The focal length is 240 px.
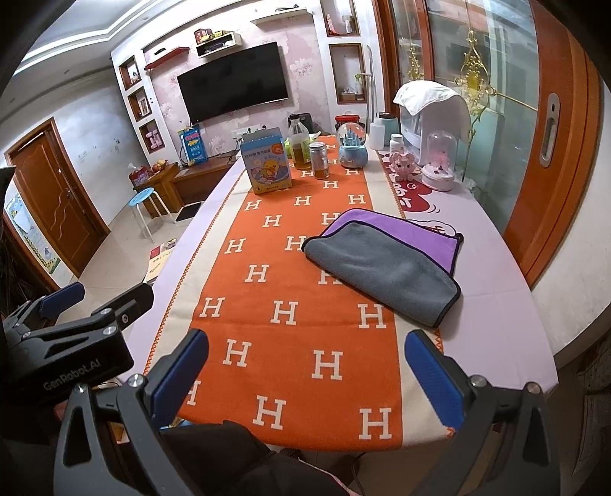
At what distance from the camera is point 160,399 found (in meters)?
0.06

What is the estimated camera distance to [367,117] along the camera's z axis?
5.856 ft

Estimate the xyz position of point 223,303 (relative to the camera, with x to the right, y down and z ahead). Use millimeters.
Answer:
(-161, 81, 429)

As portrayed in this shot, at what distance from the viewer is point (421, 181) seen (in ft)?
2.04

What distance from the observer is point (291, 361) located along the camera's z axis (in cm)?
33.5

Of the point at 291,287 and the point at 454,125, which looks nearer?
the point at 291,287

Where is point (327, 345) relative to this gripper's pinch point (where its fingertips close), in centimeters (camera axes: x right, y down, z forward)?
(3.2, 9.2, 21.5)

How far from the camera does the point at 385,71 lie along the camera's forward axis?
1.17 meters

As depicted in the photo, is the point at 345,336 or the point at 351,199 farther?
the point at 351,199

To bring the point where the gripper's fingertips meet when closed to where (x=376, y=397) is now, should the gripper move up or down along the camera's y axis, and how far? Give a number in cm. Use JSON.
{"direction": "down", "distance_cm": 15.1}

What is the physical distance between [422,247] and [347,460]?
885 mm

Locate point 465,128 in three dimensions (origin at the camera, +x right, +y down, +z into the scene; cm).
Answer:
(50.4, -42.6, 52.1)

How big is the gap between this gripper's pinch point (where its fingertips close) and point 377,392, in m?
0.23

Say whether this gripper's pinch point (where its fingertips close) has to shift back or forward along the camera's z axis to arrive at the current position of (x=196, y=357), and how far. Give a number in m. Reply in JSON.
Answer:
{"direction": "back", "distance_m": 0.031}

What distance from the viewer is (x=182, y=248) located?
0.58m

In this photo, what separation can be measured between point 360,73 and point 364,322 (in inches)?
85.11

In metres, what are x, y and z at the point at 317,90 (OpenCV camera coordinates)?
(0.102, -1.644, 1.792)

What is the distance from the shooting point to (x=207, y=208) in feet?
2.33

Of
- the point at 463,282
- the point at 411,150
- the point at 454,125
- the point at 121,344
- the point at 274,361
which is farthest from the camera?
the point at 411,150

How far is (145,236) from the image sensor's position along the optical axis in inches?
85.30

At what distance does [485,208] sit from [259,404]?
95.0 centimetres

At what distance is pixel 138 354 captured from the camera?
0.37 meters

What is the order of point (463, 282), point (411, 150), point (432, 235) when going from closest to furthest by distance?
1. point (463, 282)
2. point (432, 235)
3. point (411, 150)

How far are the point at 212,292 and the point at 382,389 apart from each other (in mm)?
365

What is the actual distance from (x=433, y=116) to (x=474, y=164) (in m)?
0.26

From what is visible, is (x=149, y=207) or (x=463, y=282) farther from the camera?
(x=149, y=207)

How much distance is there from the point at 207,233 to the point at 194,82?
2.24 m
